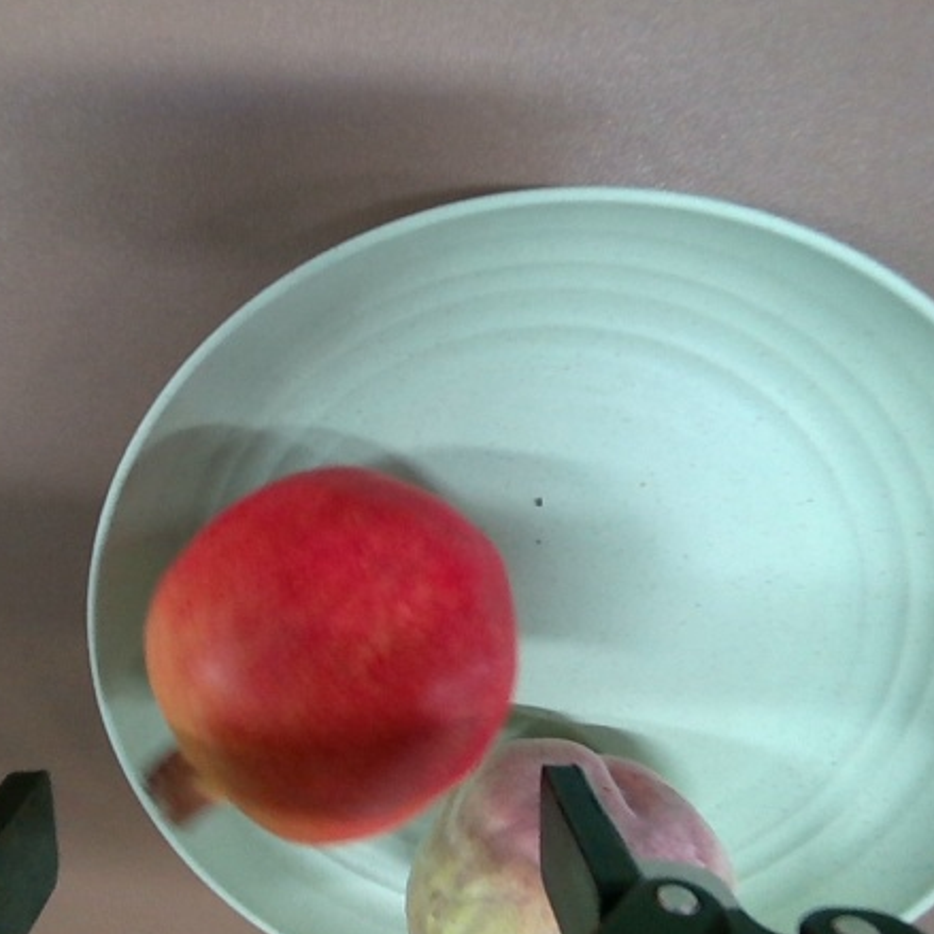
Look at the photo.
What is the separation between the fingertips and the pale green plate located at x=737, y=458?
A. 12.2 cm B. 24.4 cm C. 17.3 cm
A. 12.2 cm
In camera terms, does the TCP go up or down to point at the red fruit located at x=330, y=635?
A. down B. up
B. up
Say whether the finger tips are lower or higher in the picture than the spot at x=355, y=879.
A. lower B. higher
B. higher
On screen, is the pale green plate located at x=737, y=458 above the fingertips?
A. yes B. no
A. yes
